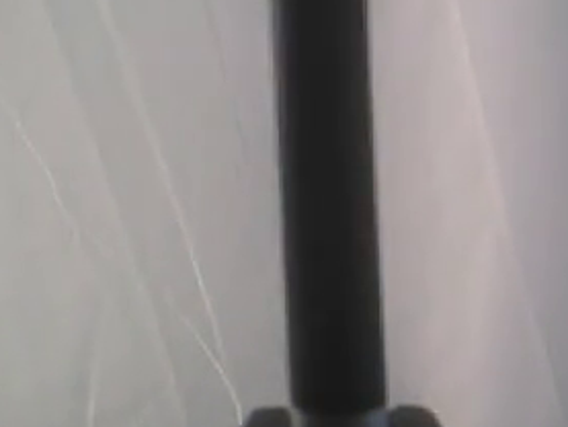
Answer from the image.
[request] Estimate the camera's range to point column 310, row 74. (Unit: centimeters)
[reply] 9.0 cm.
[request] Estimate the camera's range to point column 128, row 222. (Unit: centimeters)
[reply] 66.6 cm.
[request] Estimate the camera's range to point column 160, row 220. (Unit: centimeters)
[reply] 65.3 cm.
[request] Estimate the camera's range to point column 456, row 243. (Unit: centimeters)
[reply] 55.2 cm.
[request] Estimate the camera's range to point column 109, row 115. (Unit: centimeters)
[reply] 65.0 cm.
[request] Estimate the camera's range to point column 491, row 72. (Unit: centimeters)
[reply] 51.6 cm.
